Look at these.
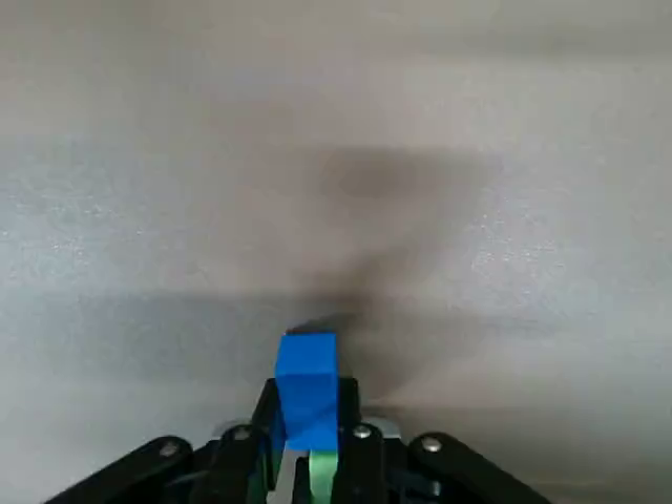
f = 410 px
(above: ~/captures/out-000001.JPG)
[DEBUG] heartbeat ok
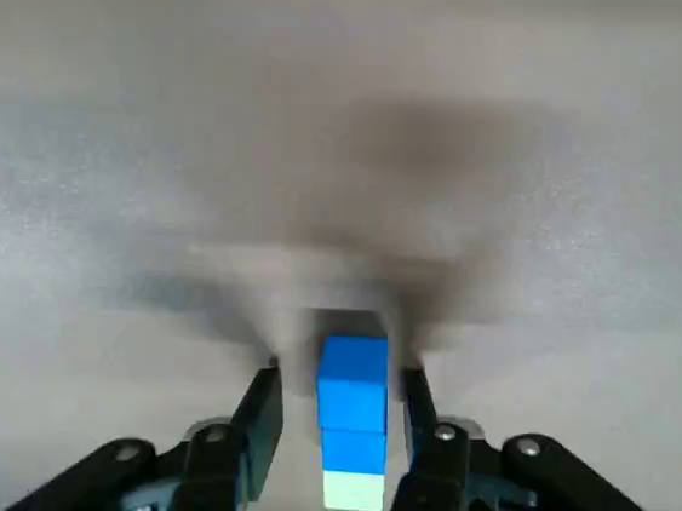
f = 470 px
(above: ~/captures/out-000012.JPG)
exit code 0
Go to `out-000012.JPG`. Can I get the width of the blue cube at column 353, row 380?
0.7 inches

